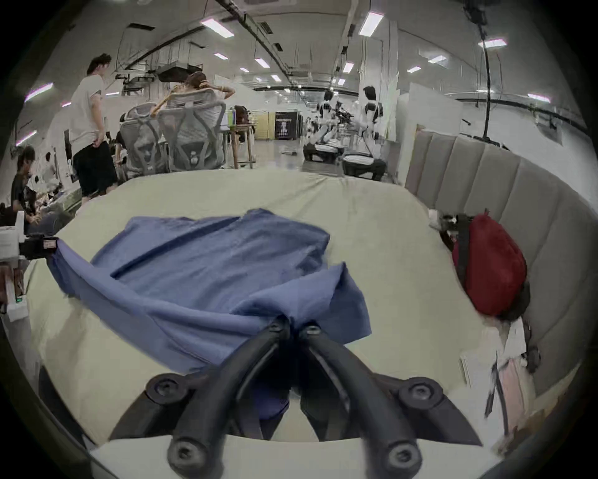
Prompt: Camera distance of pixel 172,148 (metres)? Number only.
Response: 1.011

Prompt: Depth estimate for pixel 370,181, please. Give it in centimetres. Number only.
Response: 86.9

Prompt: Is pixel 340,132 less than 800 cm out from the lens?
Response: Yes

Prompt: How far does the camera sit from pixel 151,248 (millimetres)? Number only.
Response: 332

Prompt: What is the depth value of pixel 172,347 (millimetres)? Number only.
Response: 166

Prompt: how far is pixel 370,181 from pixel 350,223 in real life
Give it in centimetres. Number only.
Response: 51.4

